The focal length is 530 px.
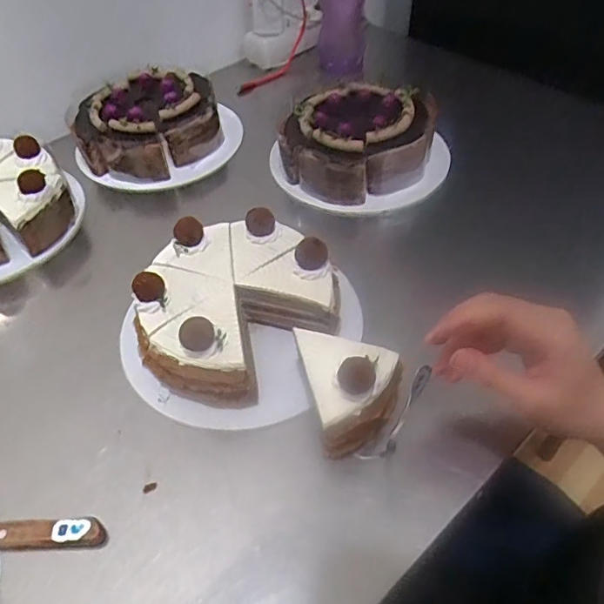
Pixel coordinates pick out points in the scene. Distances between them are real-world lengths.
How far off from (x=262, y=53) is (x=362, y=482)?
0.64 meters

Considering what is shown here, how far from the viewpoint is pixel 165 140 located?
594mm

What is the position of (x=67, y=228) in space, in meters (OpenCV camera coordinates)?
(-0.246, -0.077, 0.554)

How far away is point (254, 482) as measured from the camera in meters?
0.39

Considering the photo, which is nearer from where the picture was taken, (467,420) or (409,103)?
(467,420)

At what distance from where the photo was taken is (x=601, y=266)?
35.71 inches

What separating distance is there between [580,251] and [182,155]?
0.67 metres

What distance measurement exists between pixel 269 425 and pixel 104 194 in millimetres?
386

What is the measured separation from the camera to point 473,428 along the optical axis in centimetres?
41.5

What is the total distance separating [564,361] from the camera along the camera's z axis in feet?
1.05

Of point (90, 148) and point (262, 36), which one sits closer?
point (90, 148)

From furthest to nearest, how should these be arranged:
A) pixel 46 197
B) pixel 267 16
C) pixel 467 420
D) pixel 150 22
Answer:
pixel 150 22 > pixel 267 16 > pixel 46 197 > pixel 467 420

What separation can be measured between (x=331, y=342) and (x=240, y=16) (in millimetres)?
547

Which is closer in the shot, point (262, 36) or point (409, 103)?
point (409, 103)

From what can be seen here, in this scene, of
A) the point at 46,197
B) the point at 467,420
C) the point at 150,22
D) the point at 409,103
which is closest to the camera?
the point at 467,420

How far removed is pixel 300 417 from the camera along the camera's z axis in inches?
16.30

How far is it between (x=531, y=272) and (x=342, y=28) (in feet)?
1.67

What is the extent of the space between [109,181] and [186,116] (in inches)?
4.67

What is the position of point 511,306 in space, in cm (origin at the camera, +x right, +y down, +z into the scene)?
(12.8, 0.3, 32.4)

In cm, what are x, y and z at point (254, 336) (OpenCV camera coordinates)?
(-4.3, 3.1, 47.4)

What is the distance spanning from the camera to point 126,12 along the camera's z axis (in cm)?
87.9

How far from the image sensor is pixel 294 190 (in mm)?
597

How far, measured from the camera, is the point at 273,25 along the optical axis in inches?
28.30
